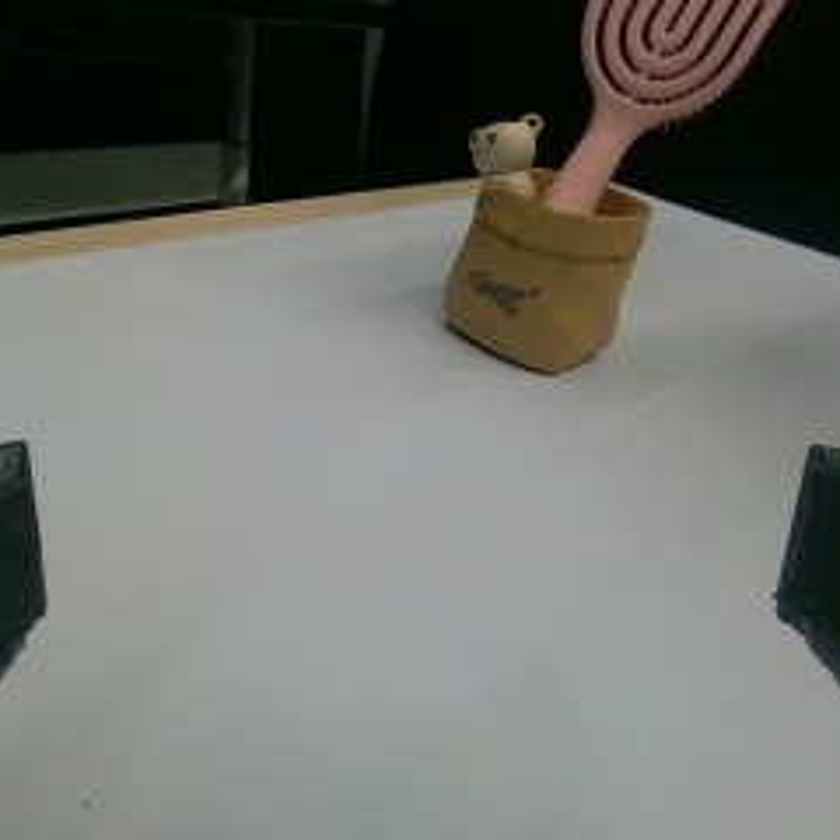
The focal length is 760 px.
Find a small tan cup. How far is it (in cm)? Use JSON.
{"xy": [540, 271], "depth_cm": 33.6}
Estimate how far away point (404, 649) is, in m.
0.209
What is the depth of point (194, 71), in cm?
184.0
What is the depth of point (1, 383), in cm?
29.7
